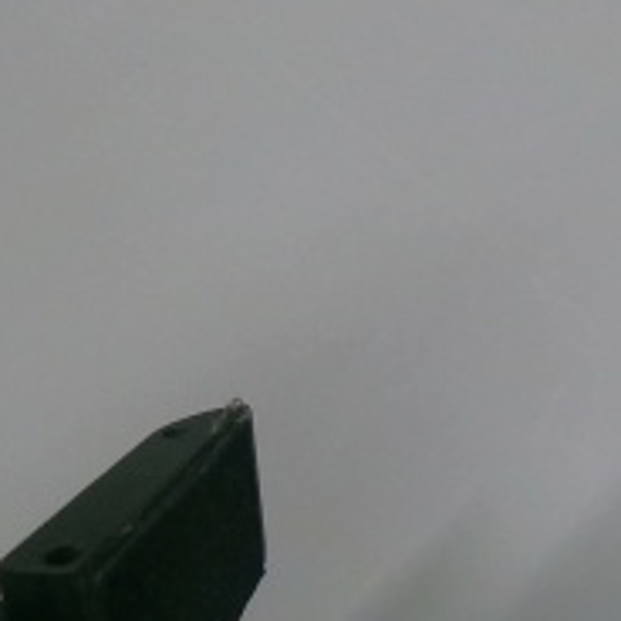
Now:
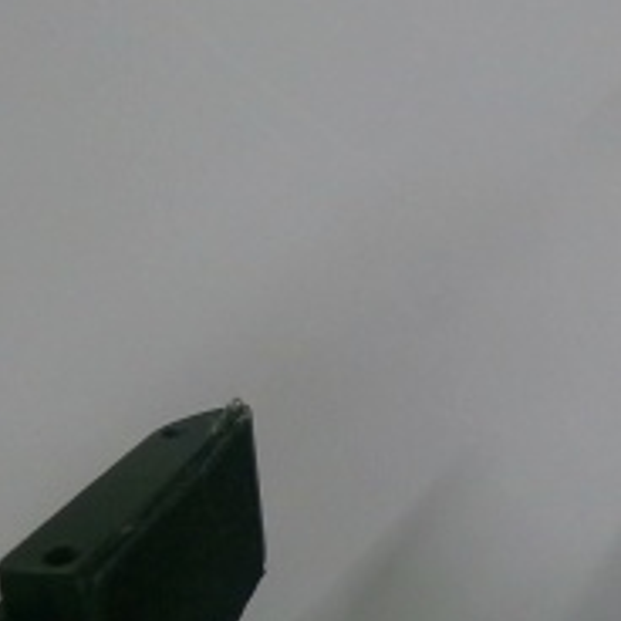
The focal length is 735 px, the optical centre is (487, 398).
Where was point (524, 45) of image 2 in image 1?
[598, 105]
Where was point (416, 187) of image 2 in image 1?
[501, 231]
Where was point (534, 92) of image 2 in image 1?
[609, 149]
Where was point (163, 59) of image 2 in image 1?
[261, 101]
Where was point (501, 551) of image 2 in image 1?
[587, 568]
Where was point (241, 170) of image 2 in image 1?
[336, 208]
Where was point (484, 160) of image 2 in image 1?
[563, 209]
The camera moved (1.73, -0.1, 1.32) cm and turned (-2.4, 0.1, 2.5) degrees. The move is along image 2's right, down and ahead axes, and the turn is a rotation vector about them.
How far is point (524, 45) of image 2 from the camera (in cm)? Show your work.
Same point in image 1: (598, 105)
Lens distortion: small
Corrected for the turn = (598, 105) rotated by (2.4, -0.1, -2.5) degrees = (585, 64)
Shift in x = 585 - 524 = 61 px
Pixels from centre = 585 - 487 = 98 px
Depth = (focal length * move right - pixels from centre * move ahead) / shift = (735 * 1.73 - 98 * 1.32) / 61 = (1271.55 - 129.36) / 61 = 1142.19 / 61 = 18.7 cm
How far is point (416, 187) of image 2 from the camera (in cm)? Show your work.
Same point in image 1: (501, 231)
Lens distortion: small
Corrected for the turn = (501, 231) rotated by (2.4, -0.1, -2.5) degrees = (492, 198)
Shift in x = 492 - 416 = 76 px
Pixels from centre = 492 - 487 = 5 px
Depth = (focal length * move right - pixels from centre * move ahead) / shift = (735 * 1.73 - 5 * 1.32) / 76 = (1271.55 - 6.6) / 76 = 1264.95 / 76 = 16.6 cm
